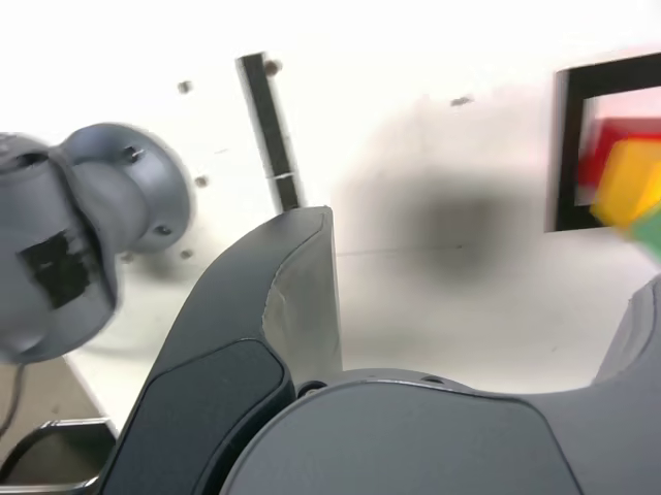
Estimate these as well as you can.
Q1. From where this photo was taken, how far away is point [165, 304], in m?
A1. 0.37m

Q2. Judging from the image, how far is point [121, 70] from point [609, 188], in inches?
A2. 12in

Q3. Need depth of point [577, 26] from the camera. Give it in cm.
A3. 22cm

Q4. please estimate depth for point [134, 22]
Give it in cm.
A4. 25cm

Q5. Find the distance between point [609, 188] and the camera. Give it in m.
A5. 0.22m

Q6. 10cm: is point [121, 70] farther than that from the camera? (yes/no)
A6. yes

